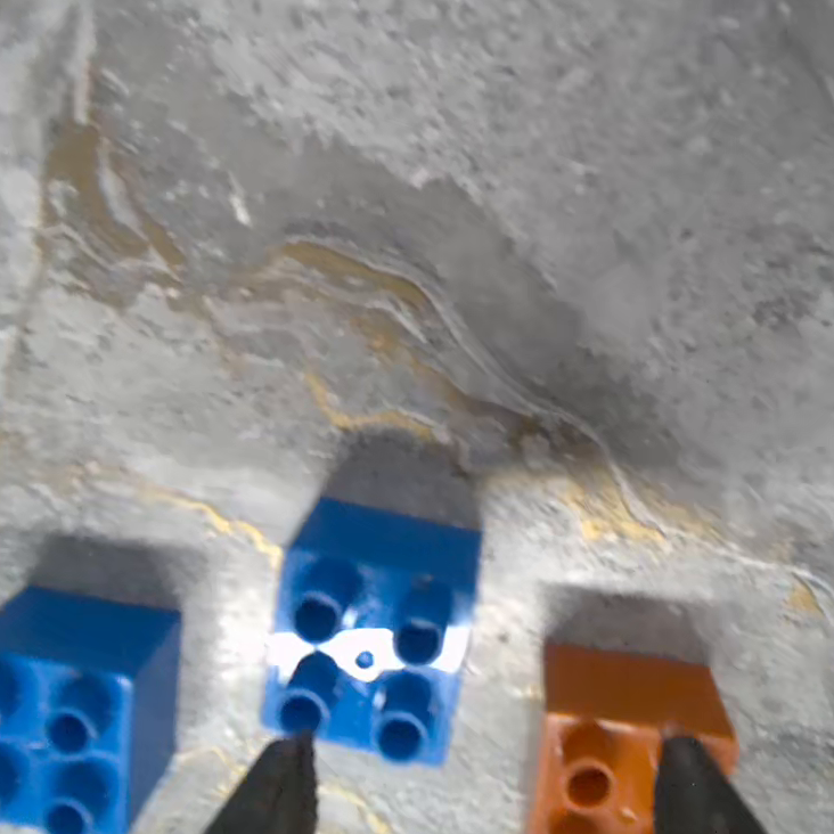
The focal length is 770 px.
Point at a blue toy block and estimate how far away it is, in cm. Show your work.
Position in the image: (379, 571)
Edge pixels: (277, 614), (466, 649)
Apparent span = sqrt((466 - 277)**2 + (649 - 614)**2) = 192 px
Actual span ~ 3.0 cm
Depth = focal length * actual span / apparent span = 770 * 3.0 / 192 = 12.0 cm
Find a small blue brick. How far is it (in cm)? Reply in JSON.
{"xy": [68, 665], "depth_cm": 12.8}
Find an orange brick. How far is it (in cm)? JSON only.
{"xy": [615, 698], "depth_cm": 13.0}
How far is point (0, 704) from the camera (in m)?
0.127
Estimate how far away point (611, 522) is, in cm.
13.9
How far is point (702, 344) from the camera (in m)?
0.132
